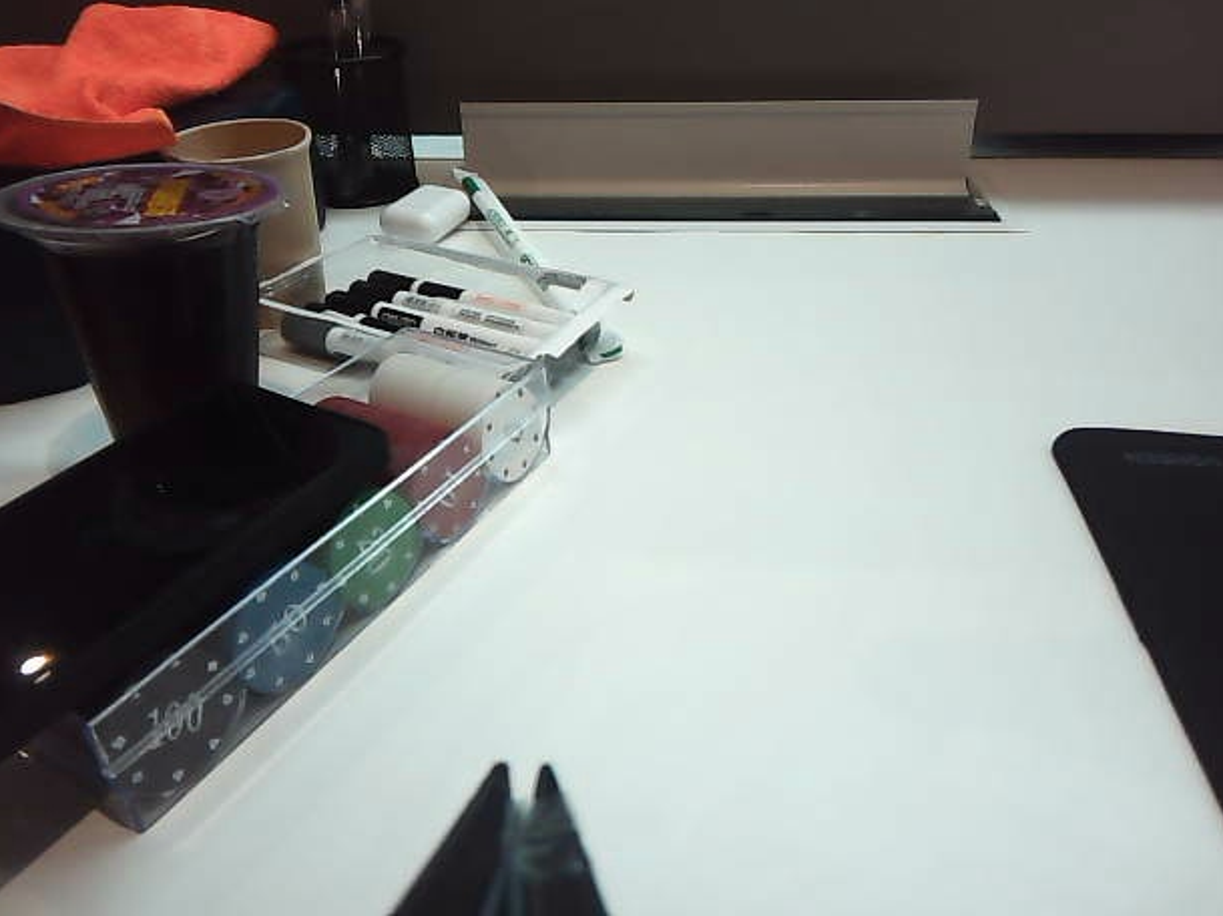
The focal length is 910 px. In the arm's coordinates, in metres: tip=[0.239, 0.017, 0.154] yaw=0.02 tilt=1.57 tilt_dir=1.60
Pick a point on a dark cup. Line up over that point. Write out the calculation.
Dark cup: at (147, 304)
Where the gripper would land: below the image
Offset right in the image ≈ -0.148 m
Offset up in the image ≈ 0.220 m
Image right, in the arm's axes = (cos(yaw), sin(yaw)) = (cos(0.02), sin(0.02)) = (1.000, 0.020)
Image up, in the arm's axes = (-sin(yaw), cos(yaw)) = (-0.020, 1.000)
Move = offset right × image right + offset up × image up = -0.148 × (1.000, 0.020) + 0.220 × (-0.020, 1.000) = (-0.152, 0.217) m
Goal = tip + move = (0.239, 0.017) + (-0.152, 0.217) = (0.087, 0.234) m
Distance to move = √((-0.152)² + 0.217²) = 0.265 m
Already lined up (within 0.02 m)? 0.265 ≥ 0.02, so no
